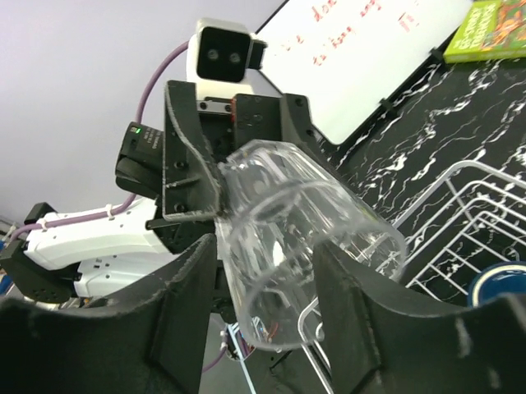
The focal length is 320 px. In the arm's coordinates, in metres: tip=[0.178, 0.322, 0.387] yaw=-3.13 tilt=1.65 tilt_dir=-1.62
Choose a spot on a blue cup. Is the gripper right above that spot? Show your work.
Blue cup: at (503, 278)
Spot straight below the gripper: (262, 242)
Gap right in the image ≈ 0.090 m
Gap up in the image ≈ 0.072 m, after correcting for the viewing angle (in raw pixels, the point is below the landing spot)
Image right, in the arm's axes = (cos(yaw), sin(yaw)) = (cos(-3.13), sin(-3.13)) = (-1.000, -0.012)
Image up, in the arm's axes = (-sin(yaw), cos(yaw)) = (0.012, -1.000)
Move = gap right × image right + gap up × image up = 0.090 × (-1.000, -0.012) + 0.072 × (0.012, -1.000) = (-0.089, -0.073) m
Goal = tip + move = (0.178, 0.322) + (-0.089, -0.073) = (0.089, 0.249) m
Length of the move = √((-0.089)² + (-0.073)²) = 0.115 m
Lined up (within 0.02 m)? 0.115 ≥ 0.02, so no
